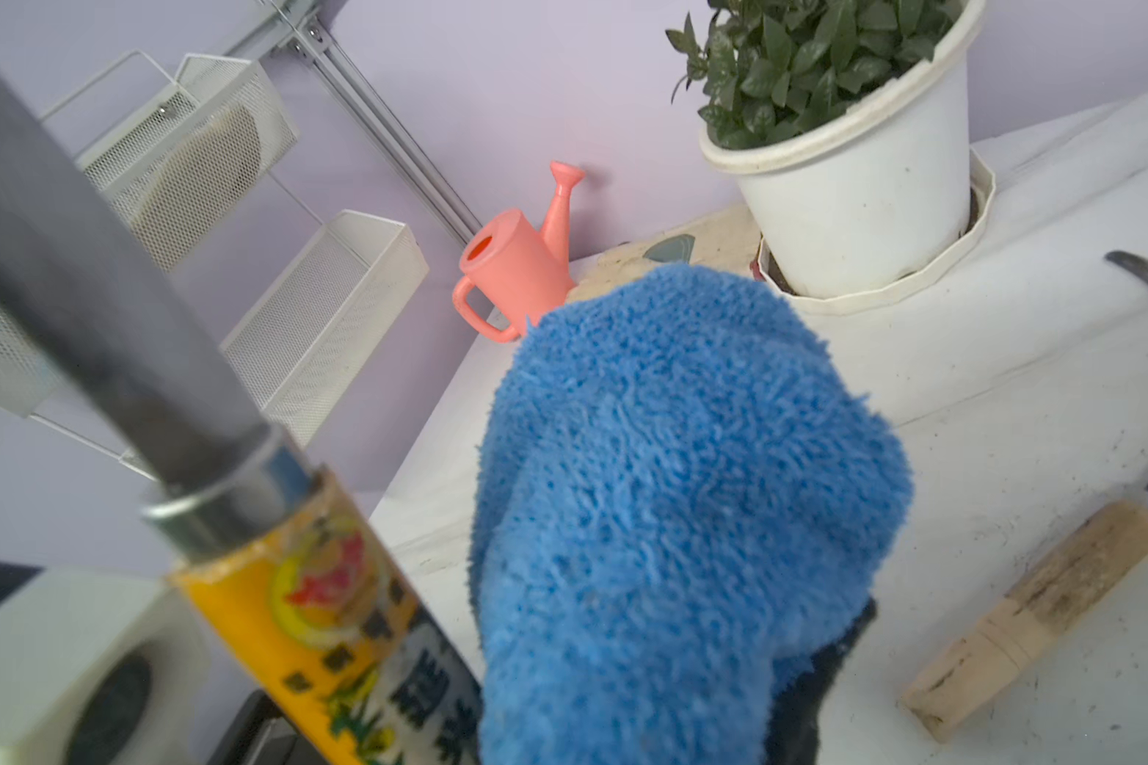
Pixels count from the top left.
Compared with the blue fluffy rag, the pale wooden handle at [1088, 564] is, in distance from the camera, farther.
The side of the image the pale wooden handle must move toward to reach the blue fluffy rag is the left.
